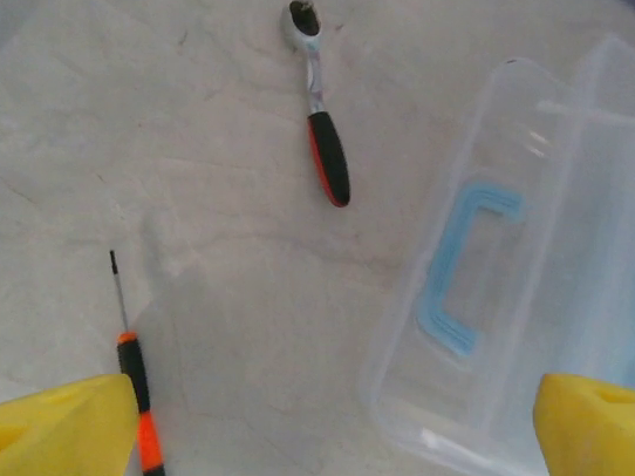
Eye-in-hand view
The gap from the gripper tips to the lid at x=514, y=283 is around 30.7 centimeters.
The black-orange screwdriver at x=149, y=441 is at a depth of 26.2 centimeters.
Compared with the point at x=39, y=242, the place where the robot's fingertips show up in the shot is lower.
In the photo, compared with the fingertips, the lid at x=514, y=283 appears higher.
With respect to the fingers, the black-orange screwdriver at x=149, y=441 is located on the left.
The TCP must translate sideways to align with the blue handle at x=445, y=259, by 8.5 centimeters right.
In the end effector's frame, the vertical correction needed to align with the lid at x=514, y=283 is 12.8 centimeters down.
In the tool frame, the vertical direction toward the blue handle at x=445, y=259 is down.
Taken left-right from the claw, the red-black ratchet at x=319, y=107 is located 0.9 centimeters left.
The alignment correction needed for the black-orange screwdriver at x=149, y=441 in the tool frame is 10.6 centimeters left and 15.4 centimeters down.
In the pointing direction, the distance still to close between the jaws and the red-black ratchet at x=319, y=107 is 26.4 centimeters.
